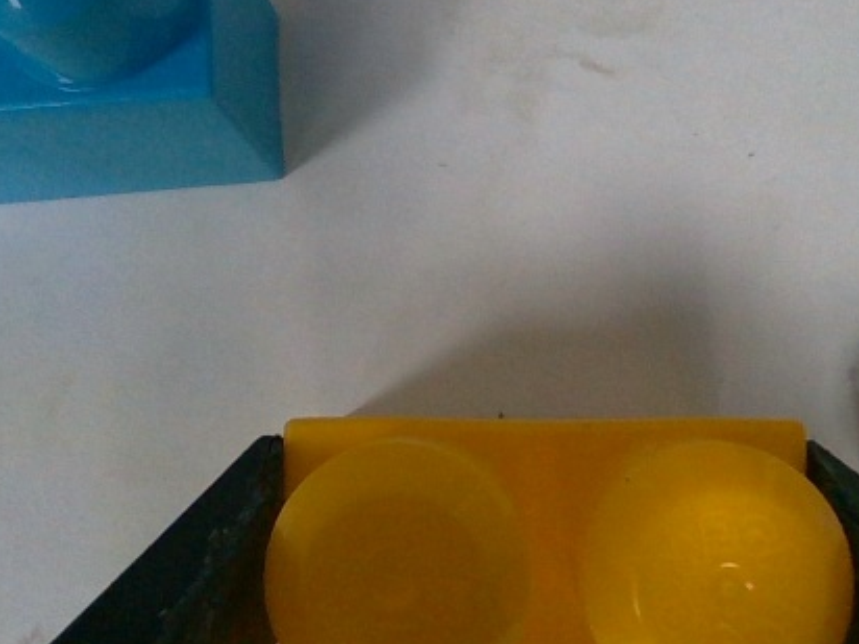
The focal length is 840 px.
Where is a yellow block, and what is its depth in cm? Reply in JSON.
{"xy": [668, 557], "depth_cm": 7.7}
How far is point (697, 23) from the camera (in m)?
0.147
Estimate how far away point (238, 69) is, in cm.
11.8
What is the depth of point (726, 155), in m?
0.143
